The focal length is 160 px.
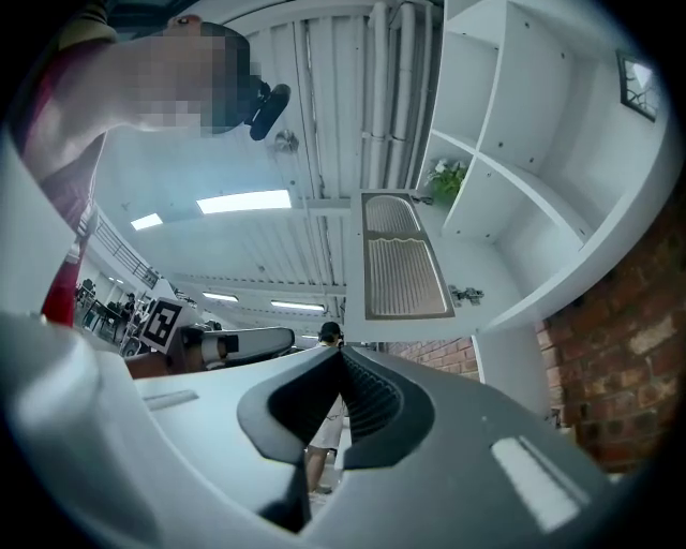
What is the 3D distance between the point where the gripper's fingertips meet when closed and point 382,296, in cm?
28.5

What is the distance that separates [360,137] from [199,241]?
10.424 ft

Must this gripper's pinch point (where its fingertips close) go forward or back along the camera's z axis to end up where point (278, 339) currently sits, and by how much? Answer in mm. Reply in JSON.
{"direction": "forward", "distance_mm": 61}

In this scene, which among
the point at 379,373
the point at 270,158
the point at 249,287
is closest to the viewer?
the point at 379,373

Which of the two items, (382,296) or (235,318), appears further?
(235,318)

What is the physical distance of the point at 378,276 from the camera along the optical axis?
0.41 meters

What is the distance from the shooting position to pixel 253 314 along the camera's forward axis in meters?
4.23

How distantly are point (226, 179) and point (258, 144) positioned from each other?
2.167 feet

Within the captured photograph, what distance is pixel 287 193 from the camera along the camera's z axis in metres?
1.38

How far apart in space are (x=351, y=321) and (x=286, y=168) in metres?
1.79

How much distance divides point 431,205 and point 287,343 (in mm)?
697

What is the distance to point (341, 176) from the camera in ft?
5.19

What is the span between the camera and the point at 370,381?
0.08 metres

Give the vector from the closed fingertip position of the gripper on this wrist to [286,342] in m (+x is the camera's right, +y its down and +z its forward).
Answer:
(-0.059, 0.030, 0.066)

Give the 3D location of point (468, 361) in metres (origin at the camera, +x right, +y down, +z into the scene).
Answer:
(0.605, 0.441, 0.606)

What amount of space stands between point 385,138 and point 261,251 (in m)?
2.47

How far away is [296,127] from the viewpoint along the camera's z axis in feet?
3.88

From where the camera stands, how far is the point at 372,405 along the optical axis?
0.233 ft

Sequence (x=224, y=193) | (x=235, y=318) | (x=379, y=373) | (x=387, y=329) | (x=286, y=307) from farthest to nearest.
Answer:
(x=235, y=318), (x=286, y=307), (x=224, y=193), (x=387, y=329), (x=379, y=373)

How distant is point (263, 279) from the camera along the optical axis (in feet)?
10.93

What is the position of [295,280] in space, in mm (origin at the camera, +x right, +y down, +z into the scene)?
(-1004, 205, 3284)

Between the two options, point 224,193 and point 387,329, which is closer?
point 387,329

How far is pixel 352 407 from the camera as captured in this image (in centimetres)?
8.7

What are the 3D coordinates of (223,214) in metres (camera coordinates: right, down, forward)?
(-1.498, -0.694, 1.695)

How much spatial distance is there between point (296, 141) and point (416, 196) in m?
1.00

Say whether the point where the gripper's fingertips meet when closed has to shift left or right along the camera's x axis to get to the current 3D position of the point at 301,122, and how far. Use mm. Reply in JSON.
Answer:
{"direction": "left", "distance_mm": 375}
